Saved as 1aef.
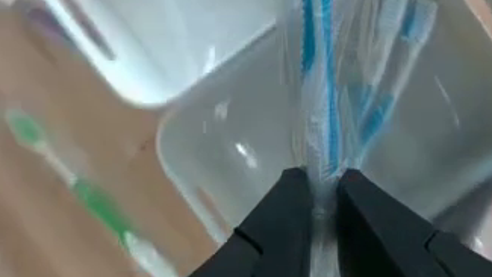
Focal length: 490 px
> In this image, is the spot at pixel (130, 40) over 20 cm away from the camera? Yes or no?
Yes.
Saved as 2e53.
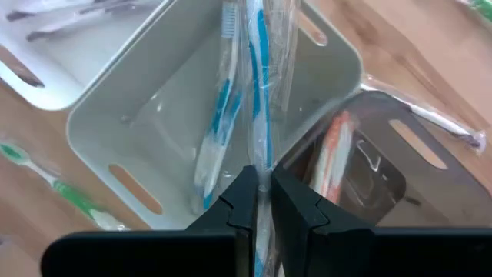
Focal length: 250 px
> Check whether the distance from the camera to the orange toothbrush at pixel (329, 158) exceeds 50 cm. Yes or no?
No.
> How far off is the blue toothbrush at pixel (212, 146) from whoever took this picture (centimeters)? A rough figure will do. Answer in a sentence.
The blue toothbrush at pixel (212, 146) has a depth from the camera of 23 cm.
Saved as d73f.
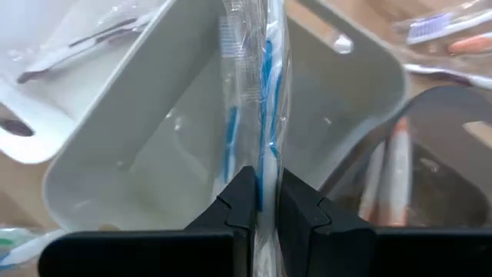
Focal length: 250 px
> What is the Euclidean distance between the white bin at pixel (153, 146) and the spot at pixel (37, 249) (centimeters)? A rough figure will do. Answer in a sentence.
In the real scene, the white bin at pixel (153, 146) and the spot at pixel (37, 249) are separated by 14 cm, point to point.
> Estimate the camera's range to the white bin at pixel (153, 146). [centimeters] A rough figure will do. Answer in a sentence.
The white bin at pixel (153, 146) sits 22 cm from the camera.
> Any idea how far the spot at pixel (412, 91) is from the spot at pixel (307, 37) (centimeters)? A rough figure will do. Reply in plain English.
Straight-line distance, the spot at pixel (412, 91) to the spot at pixel (307, 37): 10 cm.
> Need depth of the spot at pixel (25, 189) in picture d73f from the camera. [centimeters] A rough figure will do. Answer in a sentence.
The spot at pixel (25, 189) in picture d73f is at a depth of 24 cm.
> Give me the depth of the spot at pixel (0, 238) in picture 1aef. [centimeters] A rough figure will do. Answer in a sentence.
The distance between the camera and the spot at pixel (0, 238) in picture 1aef comes out to 37 cm.
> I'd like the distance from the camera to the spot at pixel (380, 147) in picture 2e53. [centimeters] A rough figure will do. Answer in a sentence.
The estimated depth of the spot at pixel (380, 147) in picture 2e53 from the camera is 26 cm.
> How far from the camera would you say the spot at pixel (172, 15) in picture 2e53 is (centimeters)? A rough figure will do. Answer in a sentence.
Relative to the camera, the spot at pixel (172, 15) in picture 2e53 sits at a depth of 18 cm.
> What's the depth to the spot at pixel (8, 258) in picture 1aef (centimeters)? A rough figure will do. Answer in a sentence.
Looking through the camera, the spot at pixel (8, 258) in picture 1aef is about 37 cm away.
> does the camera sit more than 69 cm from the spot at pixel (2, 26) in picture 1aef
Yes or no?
No.
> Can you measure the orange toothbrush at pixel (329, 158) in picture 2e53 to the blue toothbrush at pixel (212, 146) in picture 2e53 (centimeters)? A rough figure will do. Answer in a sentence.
The blue toothbrush at pixel (212, 146) in picture 2e53 lies at a distance from the orange toothbrush at pixel (329, 158) in picture 2e53 of about 10 cm.
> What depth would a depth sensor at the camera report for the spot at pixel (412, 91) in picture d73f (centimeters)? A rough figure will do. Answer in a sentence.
The depth of the spot at pixel (412, 91) in picture d73f is 20 cm.
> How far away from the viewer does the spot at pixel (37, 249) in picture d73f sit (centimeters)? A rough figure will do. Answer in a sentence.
From where the picture was taken, the spot at pixel (37, 249) in picture d73f is about 22 cm away.
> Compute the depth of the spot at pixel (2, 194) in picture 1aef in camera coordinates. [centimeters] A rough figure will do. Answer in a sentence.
The depth of the spot at pixel (2, 194) in picture 1aef is 36 cm.
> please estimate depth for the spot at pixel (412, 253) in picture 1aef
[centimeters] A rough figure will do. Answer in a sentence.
The distance from the camera to the spot at pixel (412, 253) in picture 1aef is 7 cm.
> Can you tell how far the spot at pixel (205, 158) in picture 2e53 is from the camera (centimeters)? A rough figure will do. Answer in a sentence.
The photo places the spot at pixel (205, 158) in picture 2e53 at a depth of 23 cm.
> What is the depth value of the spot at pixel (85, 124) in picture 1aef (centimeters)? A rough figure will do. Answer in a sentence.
In camera coordinates, the spot at pixel (85, 124) in picture 1aef has a depth of 35 cm.
